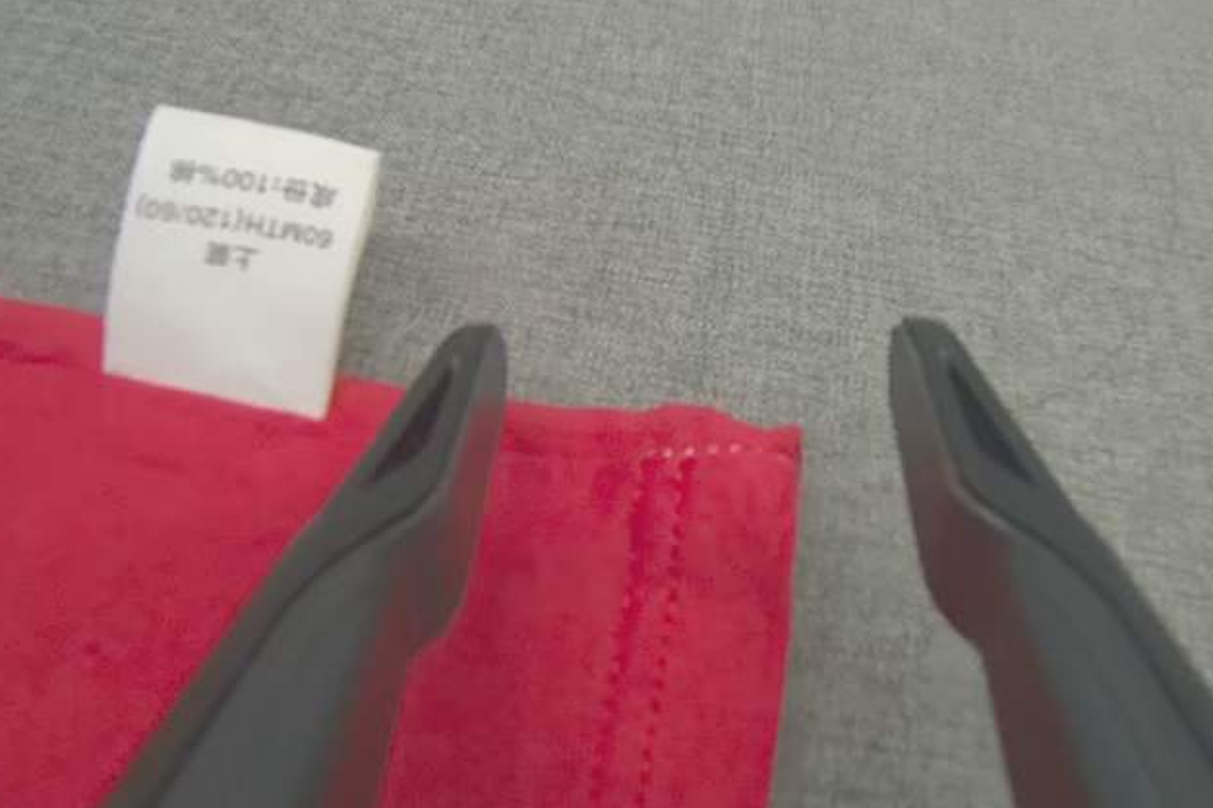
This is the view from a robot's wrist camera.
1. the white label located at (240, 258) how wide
2.5 centimeters
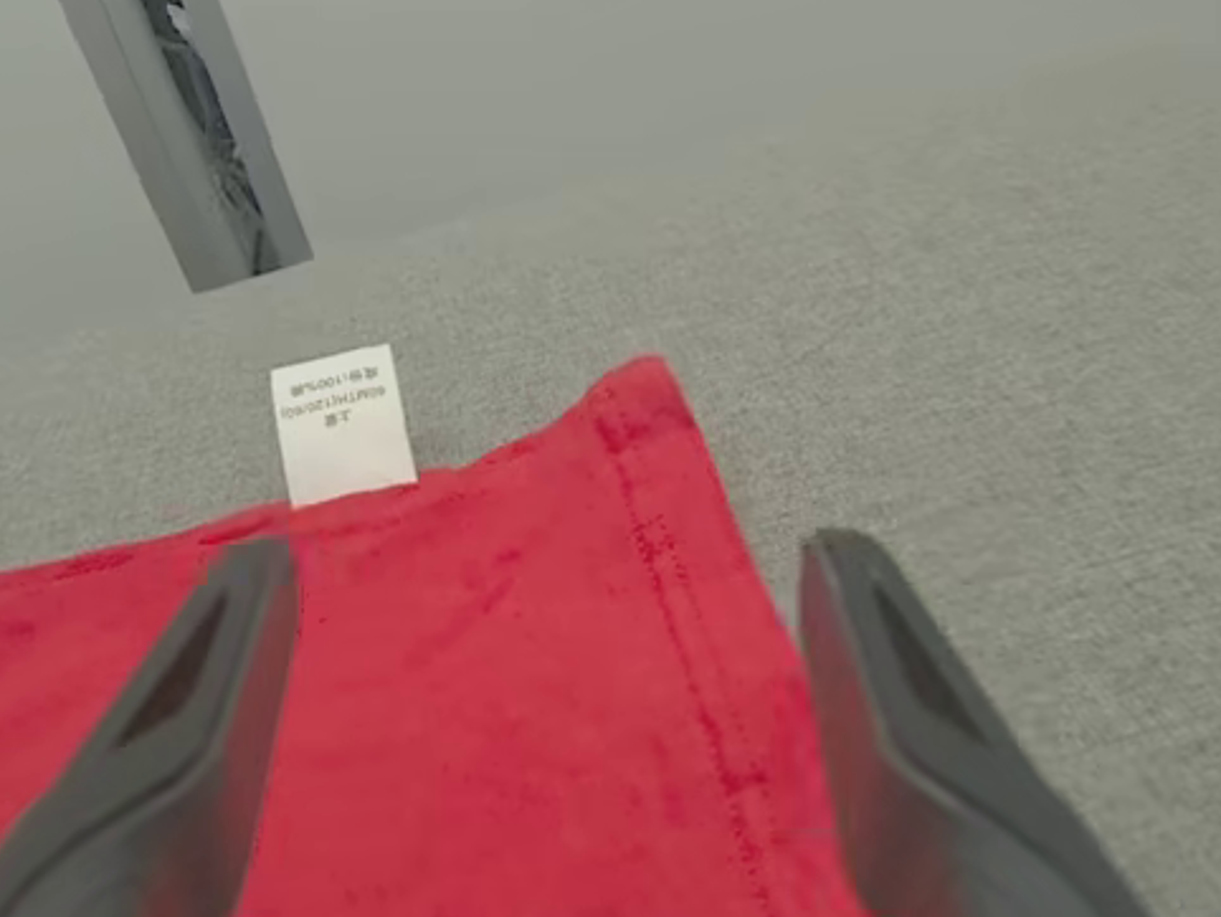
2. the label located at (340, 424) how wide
2.5 centimeters
